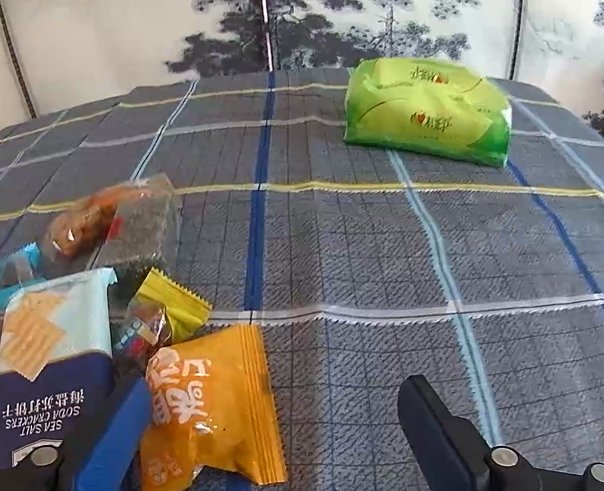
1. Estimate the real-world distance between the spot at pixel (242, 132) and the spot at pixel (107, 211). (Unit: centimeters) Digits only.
15.4
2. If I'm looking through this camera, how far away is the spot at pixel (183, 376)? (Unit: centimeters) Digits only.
11.7
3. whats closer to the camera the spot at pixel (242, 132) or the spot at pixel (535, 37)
spot at pixel (242, 132)
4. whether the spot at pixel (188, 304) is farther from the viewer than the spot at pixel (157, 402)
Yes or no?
Yes
